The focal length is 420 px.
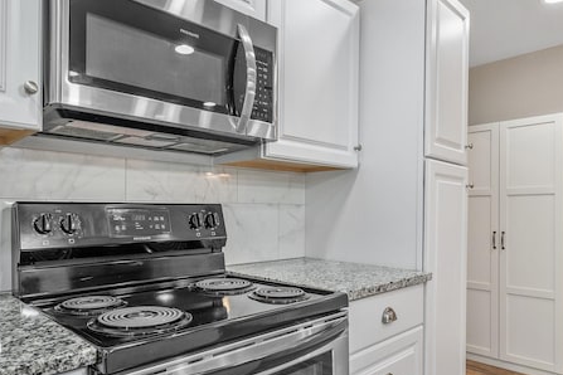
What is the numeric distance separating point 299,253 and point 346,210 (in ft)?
1.13

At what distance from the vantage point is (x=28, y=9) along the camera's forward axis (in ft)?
3.33

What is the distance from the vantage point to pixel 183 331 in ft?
2.86

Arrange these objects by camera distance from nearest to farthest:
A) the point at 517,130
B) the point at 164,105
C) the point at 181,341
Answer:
the point at 181,341 < the point at 164,105 < the point at 517,130

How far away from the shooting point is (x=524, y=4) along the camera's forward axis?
290 cm

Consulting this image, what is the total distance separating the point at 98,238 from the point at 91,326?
1.58 feet

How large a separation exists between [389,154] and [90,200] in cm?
128

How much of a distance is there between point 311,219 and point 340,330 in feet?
3.22

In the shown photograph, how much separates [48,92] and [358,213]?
1439mm

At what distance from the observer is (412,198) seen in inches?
74.2

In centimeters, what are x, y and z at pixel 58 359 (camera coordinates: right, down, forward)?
(-40, 31, 70)

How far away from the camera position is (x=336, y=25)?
1958mm

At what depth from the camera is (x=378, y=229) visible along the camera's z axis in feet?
6.51

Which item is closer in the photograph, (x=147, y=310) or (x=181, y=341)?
(x=181, y=341)

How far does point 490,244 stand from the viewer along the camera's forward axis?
135 inches

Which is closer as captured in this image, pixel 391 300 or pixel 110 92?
pixel 110 92

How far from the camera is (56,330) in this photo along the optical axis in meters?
0.84

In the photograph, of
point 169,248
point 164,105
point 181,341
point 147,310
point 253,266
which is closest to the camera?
point 181,341

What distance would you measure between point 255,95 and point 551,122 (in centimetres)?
259

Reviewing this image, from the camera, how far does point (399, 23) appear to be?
1.99 metres

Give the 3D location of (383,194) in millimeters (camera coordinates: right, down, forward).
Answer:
(452, 36, 1976)

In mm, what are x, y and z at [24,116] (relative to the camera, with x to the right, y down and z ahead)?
(-631, -176, 995)
